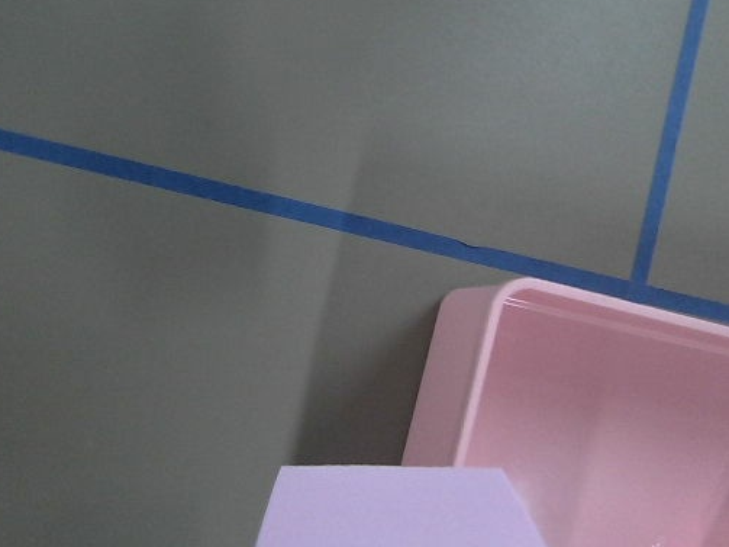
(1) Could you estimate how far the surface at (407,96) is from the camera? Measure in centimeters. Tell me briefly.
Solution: The surface at (407,96) lies at roughly 35.0 cm from the camera.
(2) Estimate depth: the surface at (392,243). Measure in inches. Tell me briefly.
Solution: From where the picture was taken, the surface at (392,243) is about 13.8 in away.
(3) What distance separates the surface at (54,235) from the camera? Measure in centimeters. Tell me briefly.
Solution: In this image, the depth of the surface at (54,235) is roughly 32.8 cm.
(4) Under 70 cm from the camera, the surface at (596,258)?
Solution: Yes.
